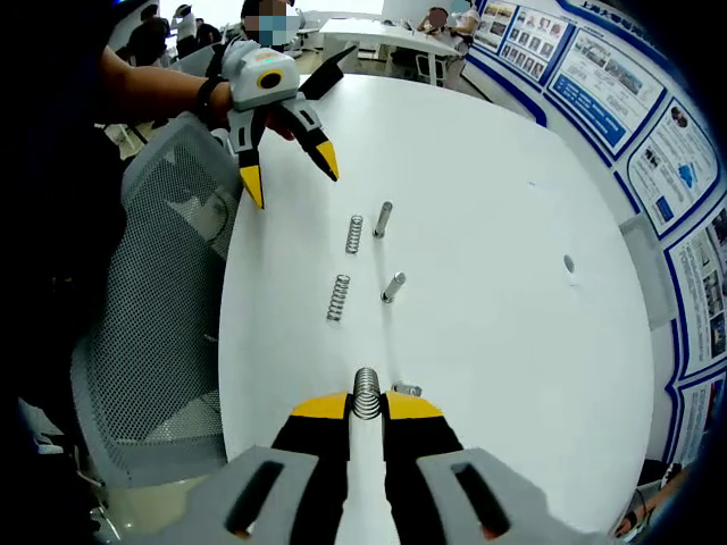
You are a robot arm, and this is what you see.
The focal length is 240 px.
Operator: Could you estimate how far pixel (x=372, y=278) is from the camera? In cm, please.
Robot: That's 28.6 cm.
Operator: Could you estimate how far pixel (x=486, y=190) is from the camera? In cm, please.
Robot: Estimated at 38.8 cm.
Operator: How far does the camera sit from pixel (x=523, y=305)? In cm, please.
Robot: Pixel (x=523, y=305) sits about 30.4 cm away.
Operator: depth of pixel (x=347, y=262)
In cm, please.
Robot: Maybe 29.0 cm.
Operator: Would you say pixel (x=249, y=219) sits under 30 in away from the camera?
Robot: Yes
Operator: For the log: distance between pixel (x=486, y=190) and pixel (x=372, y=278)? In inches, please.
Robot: Roughly 11.5 in.
